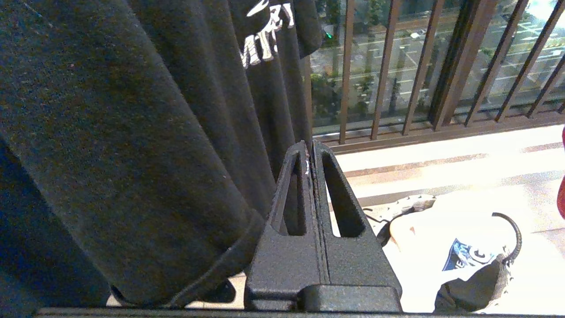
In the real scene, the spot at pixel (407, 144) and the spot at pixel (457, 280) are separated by 54.8 cm, point to point.
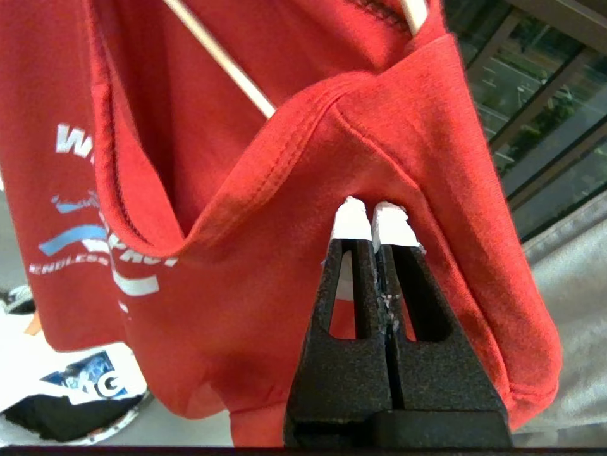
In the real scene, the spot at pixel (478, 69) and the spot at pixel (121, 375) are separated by 86.6 cm, point to point.
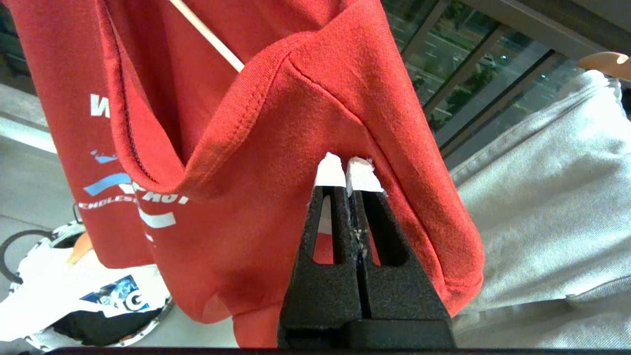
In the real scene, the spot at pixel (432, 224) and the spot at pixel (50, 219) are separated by 144.4 cm, point to point.
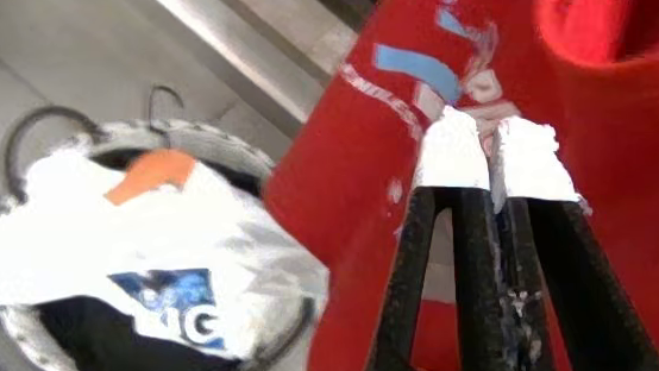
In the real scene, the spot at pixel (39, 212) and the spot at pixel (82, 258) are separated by 8.0 cm, point to point.
